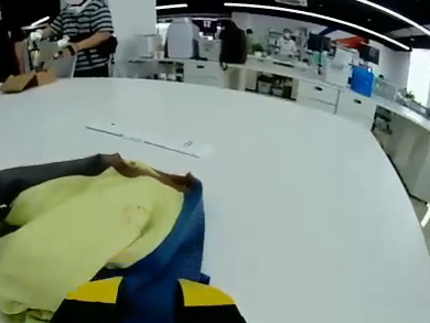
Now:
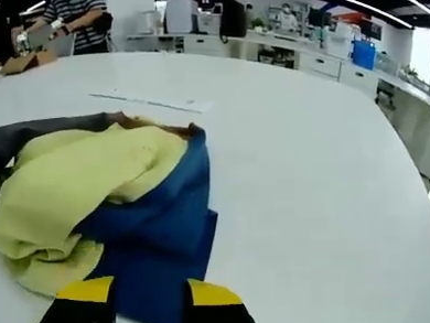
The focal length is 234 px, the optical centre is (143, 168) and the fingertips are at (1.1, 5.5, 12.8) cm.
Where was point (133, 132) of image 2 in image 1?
[129, 185]
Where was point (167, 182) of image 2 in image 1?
[161, 248]
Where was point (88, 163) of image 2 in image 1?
[82, 229]
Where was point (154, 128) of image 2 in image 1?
[150, 179]
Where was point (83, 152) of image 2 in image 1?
[77, 212]
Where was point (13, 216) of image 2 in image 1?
[7, 280]
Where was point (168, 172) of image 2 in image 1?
[162, 237]
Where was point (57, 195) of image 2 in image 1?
[52, 264]
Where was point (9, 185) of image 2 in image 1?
[3, 246]
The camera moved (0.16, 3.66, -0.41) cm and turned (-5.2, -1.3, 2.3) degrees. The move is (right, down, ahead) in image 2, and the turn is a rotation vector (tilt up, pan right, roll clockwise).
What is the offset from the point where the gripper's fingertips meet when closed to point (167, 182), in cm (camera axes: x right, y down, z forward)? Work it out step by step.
Match in image 1: (161, 248)
Lens distortion: too large to triangulate
Depth ~ 19.3 cm
Right of the camera = (x - centre x) * depth / focal length = (167 - 143) * 19.3 / 234 = 2.0 cm
Down from the camera = (y - centre y) * depth / focal length = (182 - 168) * 19.3 / 234 = 1.2 cm
Offset = (right, down, depth) - fingertips = (2.0, 1.2, 19.3) - (1.1, 5.5, 12.8) = (0.9, -4.3, 6.5) cm
Would the fingertips close on that exact spot? no
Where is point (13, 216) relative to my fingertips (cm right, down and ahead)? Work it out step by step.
Match in image 1: (7, 280)
Lens distortion: too large to triangulate
Depth ~ 15.3 cm
Right of the camera ~ -9.6 cm
Down from the camera ~ 3.6 cm
Offset = (right, down, depth) - fingertips = (-9.6, 3.6, 15.3) - (1.1, 5.5, 12.8) = (-10.7, -1.9, 2.5) cm
Would the fingertips close on that exact spot? no
